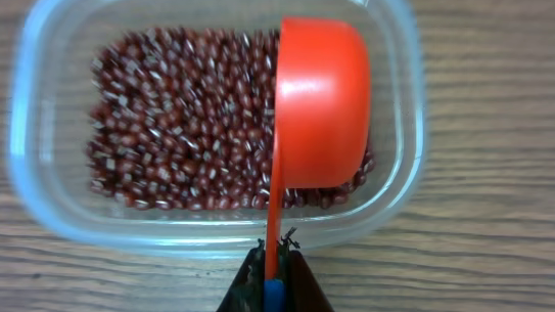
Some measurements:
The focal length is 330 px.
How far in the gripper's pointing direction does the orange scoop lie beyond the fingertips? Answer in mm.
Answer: ~28 millimetres
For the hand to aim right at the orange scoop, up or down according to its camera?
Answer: up
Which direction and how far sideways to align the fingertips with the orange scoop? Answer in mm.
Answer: right by 12 millimetres
